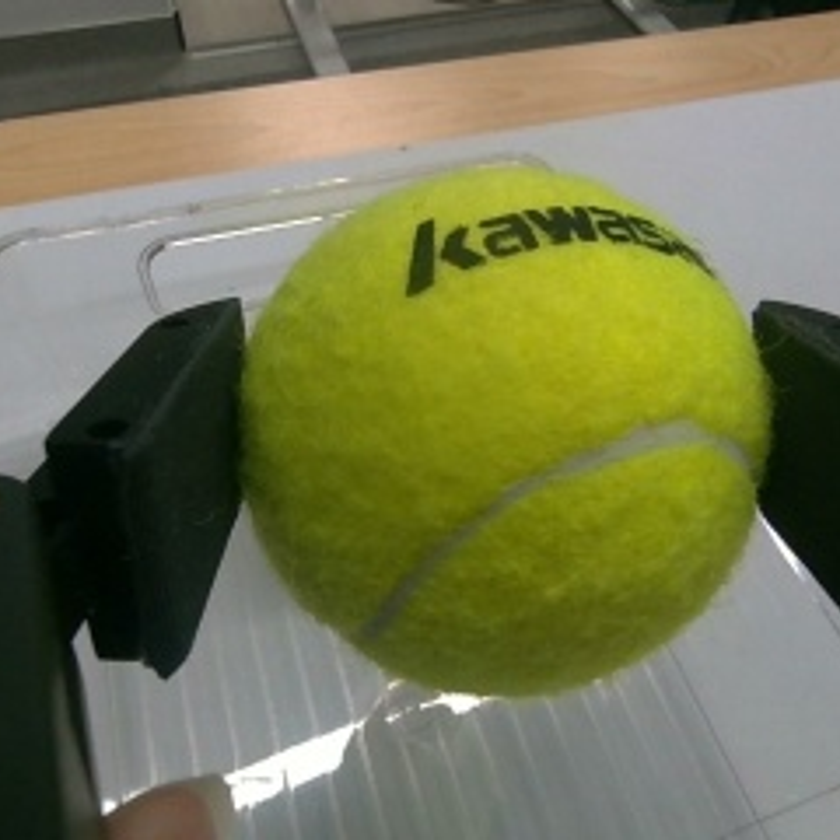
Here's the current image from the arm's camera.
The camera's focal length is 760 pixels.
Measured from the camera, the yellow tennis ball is 2.6 inches away.
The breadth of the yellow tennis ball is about 2.2 inches.
